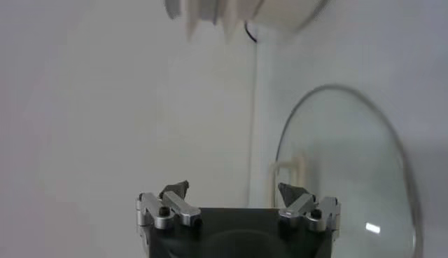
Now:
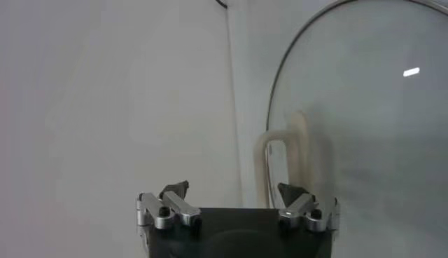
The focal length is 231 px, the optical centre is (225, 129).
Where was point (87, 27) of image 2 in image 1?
[141, 45]
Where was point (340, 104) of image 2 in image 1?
[330, 147]
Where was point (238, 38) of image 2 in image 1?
[263, 71]
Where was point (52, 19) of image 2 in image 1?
[114, 36]
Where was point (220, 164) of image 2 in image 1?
[233, 172]
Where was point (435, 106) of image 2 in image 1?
[377, 162]
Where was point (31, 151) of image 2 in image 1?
[83, 139]
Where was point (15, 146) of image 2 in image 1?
[72, 134]
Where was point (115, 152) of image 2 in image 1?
[149, 150]
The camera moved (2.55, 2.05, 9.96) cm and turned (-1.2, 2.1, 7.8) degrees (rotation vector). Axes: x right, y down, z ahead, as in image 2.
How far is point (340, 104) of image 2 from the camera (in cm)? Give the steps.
In image 1: (330, 147)
Lens distortion: small
Without the rotation = (330, 147) rotated by (1.2, -2.1, -7.8) degrees = (321, 128)
Parallax in y = 128 - 104 = 24 px
Pixels from centre = 128 - 129 = -1 px
Depth = (focal length * move down - pixels from centre * move ahead) / parallax = (231 * 2.05 - (-1) * 9.96) / 24 = (473.55 - (-9.96)) / 24 = 483.51 / 24 = 20.1 cm
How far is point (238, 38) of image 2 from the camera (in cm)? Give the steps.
In image 1: (263, 71)
Lens distortion: small
Without the rotation = (263, 71) rotated by (1.2, -2.1, -7.8) degrees = (246, 62)
Parallax in y = 62 - 38 = 24 px
Pixels from centre = 62 - 129 = -67 px
Depth = (focal length * move down - pixels from centre * move ahead) / parallax = (231 * 2.05 - (-67) * 9.96) / 24 = (473.55 - (-667.32)) / 24 = 1140.87 / 24 = 47.5 cm
